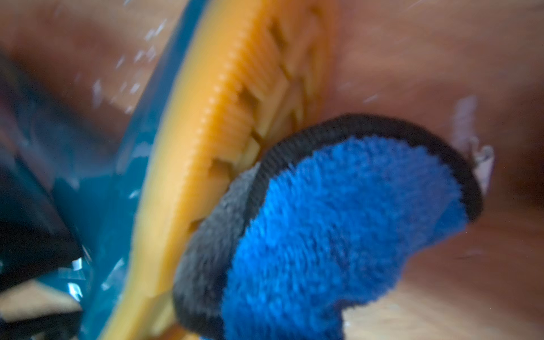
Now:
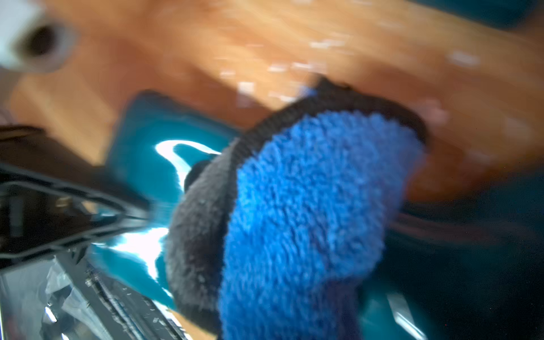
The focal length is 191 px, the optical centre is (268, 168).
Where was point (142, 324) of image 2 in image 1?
out of view
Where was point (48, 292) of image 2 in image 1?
out of view
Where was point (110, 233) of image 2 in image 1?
moved
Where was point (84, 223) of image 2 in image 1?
moved
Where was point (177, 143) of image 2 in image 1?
out of view
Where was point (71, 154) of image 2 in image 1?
out of view
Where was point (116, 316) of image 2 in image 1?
out of view
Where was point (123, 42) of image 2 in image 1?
out of view
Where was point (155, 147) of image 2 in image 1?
out of view
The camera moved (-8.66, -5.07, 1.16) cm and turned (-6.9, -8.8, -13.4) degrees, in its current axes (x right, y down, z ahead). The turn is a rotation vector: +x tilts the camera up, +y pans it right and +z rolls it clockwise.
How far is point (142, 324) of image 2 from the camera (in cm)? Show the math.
Match in image 1: out of view, so can't triangulate
Depth ≈ 23.7 cm
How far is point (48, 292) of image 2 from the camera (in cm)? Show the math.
Match in image 1: out of view, so can't triangulate
Depth ≈ 31.8 cm
